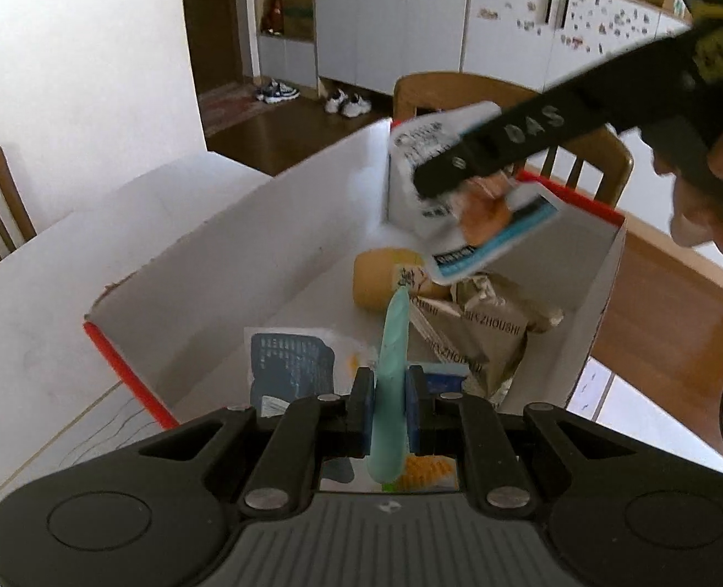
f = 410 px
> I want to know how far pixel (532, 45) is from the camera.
I'd say 54.2 inches.
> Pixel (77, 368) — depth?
Approximately 11.1 inches.
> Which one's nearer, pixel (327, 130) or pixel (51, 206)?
Pixel (51, 206) is closer to the camera.
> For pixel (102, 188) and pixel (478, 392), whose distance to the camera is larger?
Farther: pixel (102, 188)
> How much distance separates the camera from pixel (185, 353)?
I'd estimate 9.8 inches.
